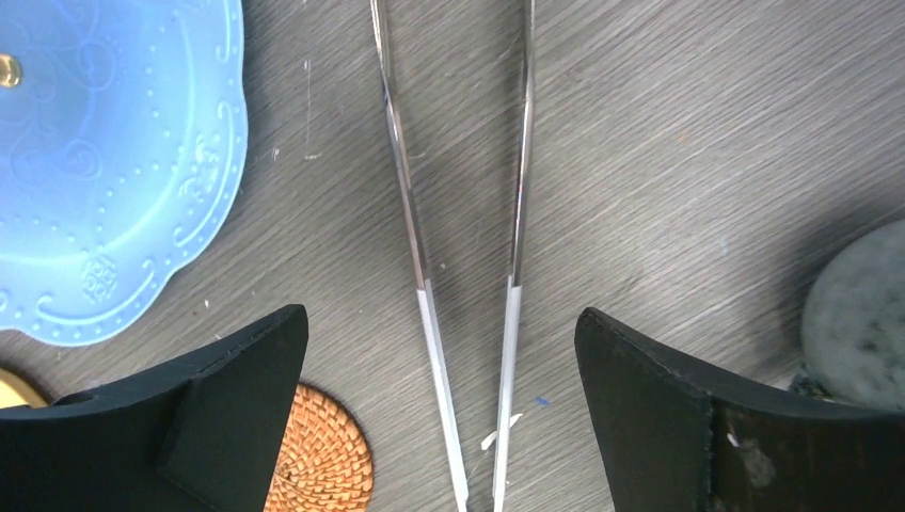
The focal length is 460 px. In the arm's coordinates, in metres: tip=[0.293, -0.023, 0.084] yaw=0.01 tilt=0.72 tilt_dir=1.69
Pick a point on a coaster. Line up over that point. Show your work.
Coaster: at (324, 468)
Spot straight below the gripper: (455, 274)
Error right in the picture ≈ -0.070 m
Error up in the picture ≈ -0.107 m
Picture right, in the arm's axes = (cos(yaw), sin(yaw)) = (cos(0.01), sin(0.01)) = (1.000, 0.010)
Picture up, in the arm's axes = (-sin(yaw), cos(yaw)) = (-0.010, 1.000)
Move = error right × picture right + error up × picture up = -0.070 × (1.000, 0.010) + (-0.107) × (-0.010, 1.000) = (-0.069, -0.108) m
New position = tip + move = (0.293, -0.023) + (-0.069, -0.108) = (0.224, -0.131) m
Distance to move = √((-0.069)² + (-0.108)²) = 0.128 m
Lined up to begin with (within 0.02 m)? 0.128 ≥ 0.02, so no
